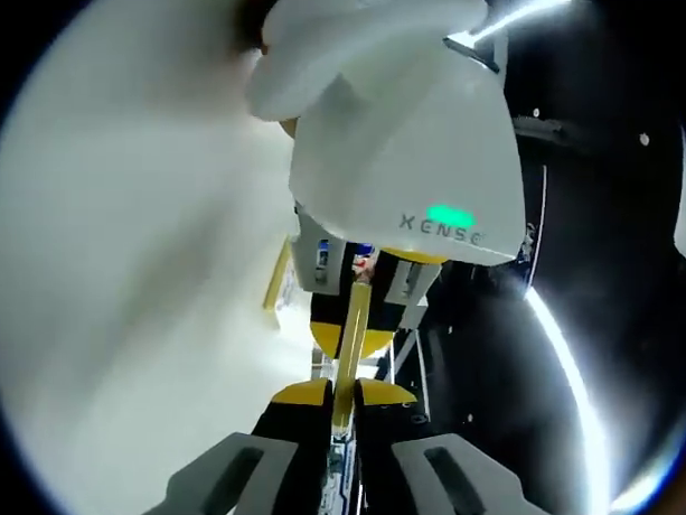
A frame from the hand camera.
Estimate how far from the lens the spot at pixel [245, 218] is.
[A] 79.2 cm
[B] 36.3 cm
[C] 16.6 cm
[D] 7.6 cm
[C]
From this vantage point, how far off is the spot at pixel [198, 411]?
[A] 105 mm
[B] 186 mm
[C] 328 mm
[A]
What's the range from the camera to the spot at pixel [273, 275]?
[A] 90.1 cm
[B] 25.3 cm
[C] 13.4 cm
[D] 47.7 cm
[B]
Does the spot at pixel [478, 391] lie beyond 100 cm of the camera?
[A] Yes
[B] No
[A]
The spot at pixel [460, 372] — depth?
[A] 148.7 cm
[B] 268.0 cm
[B]
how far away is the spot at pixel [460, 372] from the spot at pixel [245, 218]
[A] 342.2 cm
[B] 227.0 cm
[A]
